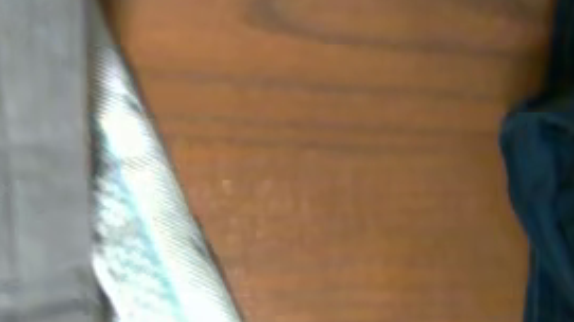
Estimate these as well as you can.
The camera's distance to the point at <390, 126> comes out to 31.1 cm.
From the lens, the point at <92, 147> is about 31.6 cm away.
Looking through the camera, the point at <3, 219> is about 31.5 cm away.
